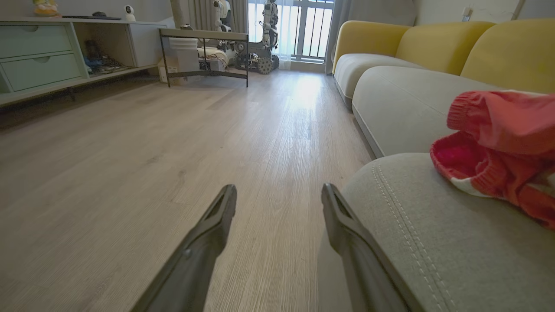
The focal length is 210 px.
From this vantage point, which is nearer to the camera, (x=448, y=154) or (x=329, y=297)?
(x=448, y=154)

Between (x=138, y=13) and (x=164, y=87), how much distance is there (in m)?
0.942

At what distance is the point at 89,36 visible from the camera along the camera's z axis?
5.533ft

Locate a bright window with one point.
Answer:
(299, 26)

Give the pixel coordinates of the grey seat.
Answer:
(411, 225)

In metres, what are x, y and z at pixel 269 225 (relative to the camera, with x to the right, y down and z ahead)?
(-0.021, 0.203, 0.622)

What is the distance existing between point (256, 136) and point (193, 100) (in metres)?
0.805

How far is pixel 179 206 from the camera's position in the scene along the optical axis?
669 mm

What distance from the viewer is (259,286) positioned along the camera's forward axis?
1.543ft

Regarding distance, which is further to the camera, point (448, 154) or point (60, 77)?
point (60, 77)

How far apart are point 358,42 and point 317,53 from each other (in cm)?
124.2

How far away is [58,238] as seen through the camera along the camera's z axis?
537mm

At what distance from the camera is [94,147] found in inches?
37.74

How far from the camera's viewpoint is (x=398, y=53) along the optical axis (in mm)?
2213

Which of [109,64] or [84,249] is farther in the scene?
[109,64]

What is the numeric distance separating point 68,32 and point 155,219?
1.377 m

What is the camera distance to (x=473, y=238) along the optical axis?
0.162 m

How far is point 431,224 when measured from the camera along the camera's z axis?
0.609 feet

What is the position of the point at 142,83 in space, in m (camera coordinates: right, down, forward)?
(-1.280, -0.687, 2.030)

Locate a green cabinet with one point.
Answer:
[38,65]
